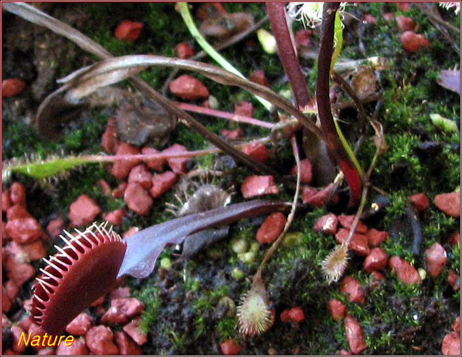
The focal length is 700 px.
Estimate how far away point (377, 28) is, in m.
0.172
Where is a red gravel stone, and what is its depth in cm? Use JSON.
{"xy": [123, 310], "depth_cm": 14.6}
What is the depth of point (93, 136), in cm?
17.4
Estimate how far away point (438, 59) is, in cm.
16.7
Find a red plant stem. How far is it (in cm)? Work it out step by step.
Pixel: (326, 103)
Endpoints: (324, 3), (349, 207)
Size in pixels = √((349 - 324)² + (207 - 3)²) = 206 px
Real size ≈ 3.9 cm
Distance = focal length × real size / size in pixels = 700 × 3.9 / 206 = 13.3 cm
